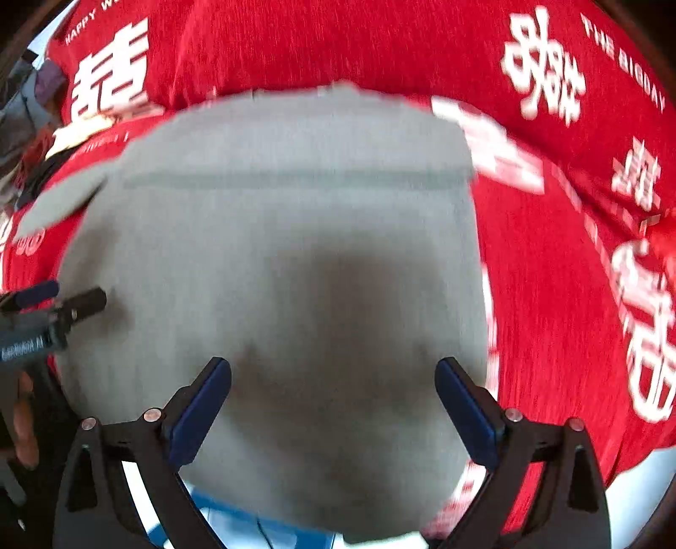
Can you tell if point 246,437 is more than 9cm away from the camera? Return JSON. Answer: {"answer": true}
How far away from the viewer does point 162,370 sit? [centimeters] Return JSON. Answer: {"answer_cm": 13.9}
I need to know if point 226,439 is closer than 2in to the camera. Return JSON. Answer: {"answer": false}
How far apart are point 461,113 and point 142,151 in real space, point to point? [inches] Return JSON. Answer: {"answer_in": 17.3}
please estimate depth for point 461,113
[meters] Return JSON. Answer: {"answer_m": 0.284}
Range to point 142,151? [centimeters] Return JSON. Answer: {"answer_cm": 22.9}
